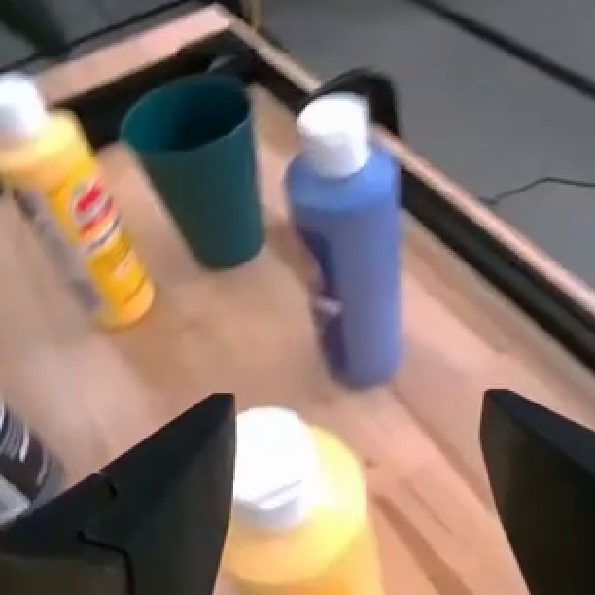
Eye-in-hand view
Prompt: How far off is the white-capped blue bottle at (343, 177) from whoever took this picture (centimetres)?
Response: roughly 26.0cm

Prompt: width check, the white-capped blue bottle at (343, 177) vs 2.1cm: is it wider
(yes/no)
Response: yes

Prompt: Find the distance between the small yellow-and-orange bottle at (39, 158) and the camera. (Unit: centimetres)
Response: roughly 32.0cm

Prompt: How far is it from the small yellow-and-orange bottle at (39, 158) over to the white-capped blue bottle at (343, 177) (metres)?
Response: roughly 0.164m

